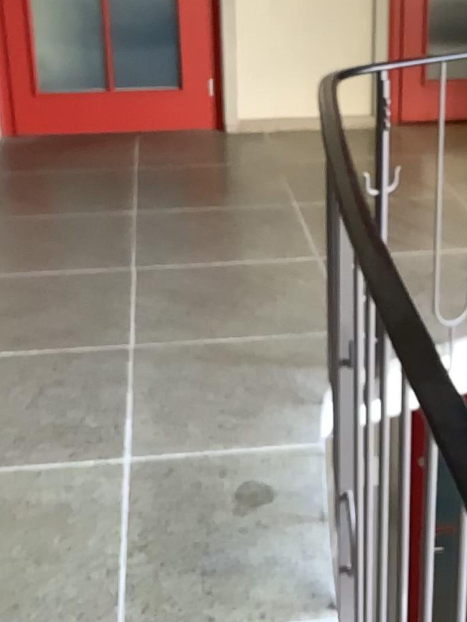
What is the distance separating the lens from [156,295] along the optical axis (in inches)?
150

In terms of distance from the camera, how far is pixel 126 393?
3153mm

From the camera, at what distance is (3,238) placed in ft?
14.4

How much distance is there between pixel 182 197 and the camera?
483cm

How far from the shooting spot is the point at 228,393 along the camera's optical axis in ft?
10.3

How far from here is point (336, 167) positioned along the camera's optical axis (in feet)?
7.72

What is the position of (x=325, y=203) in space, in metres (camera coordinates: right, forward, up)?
(0.19, 2.31, 0.23)

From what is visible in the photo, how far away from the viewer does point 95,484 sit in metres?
2.72

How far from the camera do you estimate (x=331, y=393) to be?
1.83 m

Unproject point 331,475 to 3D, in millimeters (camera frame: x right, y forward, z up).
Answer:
(158, 1793, -264)

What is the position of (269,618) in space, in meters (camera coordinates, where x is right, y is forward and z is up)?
(0.07, 2.26, -0.62)

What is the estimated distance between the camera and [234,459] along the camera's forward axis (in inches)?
110
